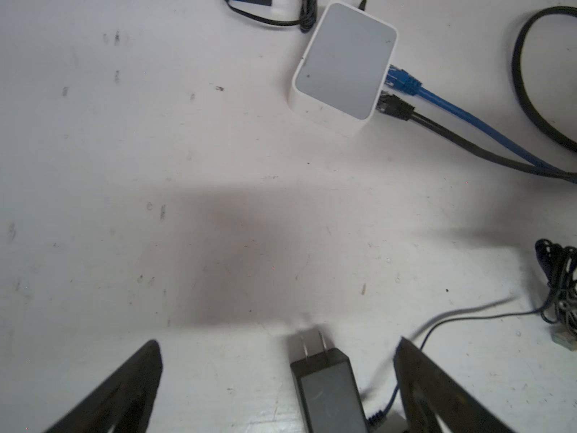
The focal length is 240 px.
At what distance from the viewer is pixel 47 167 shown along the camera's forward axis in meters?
0.169

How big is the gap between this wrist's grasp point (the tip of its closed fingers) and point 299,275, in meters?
0.088

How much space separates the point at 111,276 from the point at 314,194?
156 millimetres

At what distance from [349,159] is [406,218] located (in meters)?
0.065

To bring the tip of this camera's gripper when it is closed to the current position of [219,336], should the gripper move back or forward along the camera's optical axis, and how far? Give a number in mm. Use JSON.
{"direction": "forward", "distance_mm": 69}

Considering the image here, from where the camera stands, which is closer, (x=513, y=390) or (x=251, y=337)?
(x=251, y=337)

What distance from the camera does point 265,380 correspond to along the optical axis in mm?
163

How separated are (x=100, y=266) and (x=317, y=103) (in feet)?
0.635

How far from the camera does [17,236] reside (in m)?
0.156

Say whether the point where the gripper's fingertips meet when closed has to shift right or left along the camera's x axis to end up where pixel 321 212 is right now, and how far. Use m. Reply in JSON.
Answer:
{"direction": "right", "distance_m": 0.032}

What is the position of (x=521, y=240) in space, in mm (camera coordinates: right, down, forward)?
(197, 18, 218)

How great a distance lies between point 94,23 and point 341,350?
12.65 inches

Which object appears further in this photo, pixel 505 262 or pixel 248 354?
pixel 505 262

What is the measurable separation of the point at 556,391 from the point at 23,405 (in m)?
0.359

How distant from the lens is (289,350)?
6.66 inches

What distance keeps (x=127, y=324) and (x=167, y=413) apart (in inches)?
2.27

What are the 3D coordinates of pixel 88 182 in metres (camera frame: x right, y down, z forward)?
(-0.148, -0.024, 0.171)

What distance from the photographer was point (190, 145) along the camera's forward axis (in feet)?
0.621

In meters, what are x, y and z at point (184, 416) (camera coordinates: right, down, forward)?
(-0.065, 0.117, 0.151)

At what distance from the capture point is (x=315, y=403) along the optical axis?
14.1 centimetres

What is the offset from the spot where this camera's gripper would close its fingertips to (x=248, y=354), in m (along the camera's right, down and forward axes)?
(-0.022, 0.038, 0.070)

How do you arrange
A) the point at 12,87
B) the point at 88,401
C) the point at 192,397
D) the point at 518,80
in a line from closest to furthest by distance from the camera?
the point at 88,401, the point at 192,397, the point at 12,87, the point at 518,80

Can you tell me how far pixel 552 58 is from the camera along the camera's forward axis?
275mm

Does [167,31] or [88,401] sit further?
[167,31]

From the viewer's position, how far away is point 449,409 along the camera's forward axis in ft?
0.226

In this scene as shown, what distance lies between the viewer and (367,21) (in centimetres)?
21.7

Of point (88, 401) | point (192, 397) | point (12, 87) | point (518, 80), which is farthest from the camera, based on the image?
point (518, 80)
